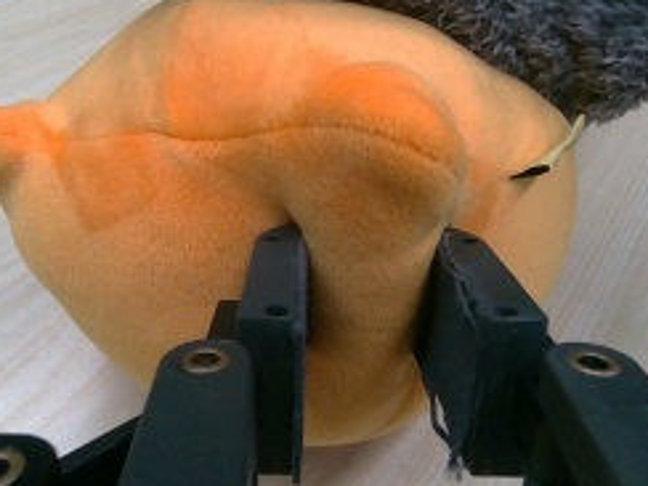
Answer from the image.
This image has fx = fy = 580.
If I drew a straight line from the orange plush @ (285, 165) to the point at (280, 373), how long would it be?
3.1 cm.
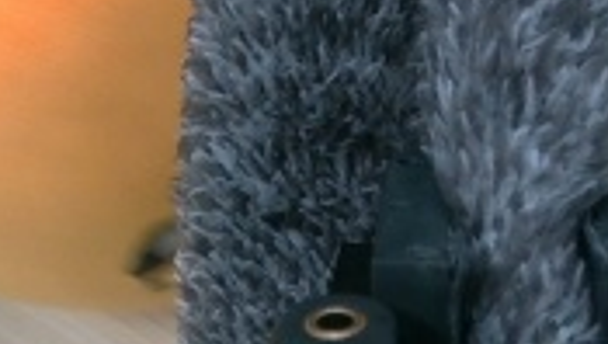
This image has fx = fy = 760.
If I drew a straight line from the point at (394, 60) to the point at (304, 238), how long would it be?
2.9 cm.
